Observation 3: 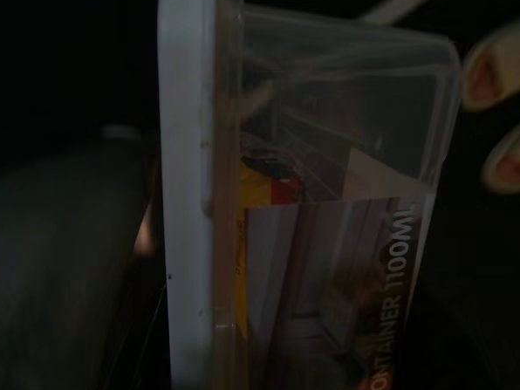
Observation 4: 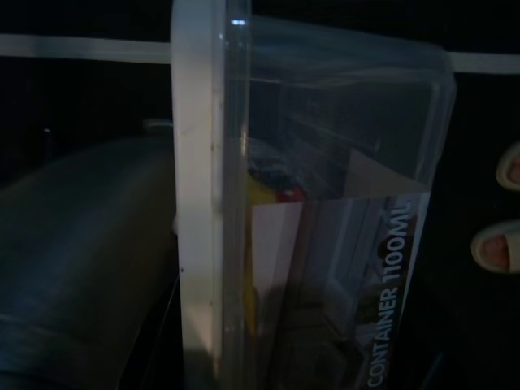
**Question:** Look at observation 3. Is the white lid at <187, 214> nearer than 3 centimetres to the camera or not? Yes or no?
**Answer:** no

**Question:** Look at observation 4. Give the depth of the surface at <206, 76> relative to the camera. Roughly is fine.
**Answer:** about 6 centimetres

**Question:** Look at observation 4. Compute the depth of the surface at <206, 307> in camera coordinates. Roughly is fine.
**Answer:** about 7 centimetres

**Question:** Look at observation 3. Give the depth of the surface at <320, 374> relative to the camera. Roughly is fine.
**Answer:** about 7 centimetres

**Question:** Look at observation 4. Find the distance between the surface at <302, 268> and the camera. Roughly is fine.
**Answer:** about 7 centimetres

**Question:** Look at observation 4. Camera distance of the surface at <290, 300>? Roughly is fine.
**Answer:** about 7 centimetres

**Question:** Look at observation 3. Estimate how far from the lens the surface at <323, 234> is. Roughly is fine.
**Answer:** about 7 centimetres

